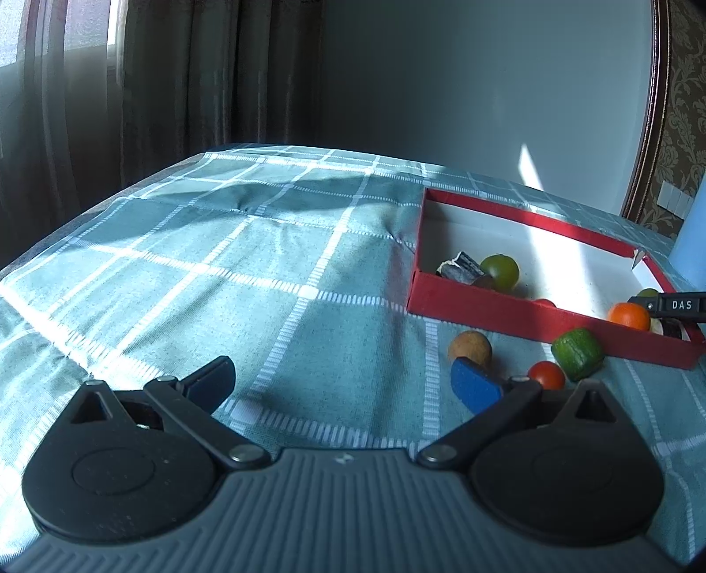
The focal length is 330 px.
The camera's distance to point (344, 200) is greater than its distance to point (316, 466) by 12.6 inches.
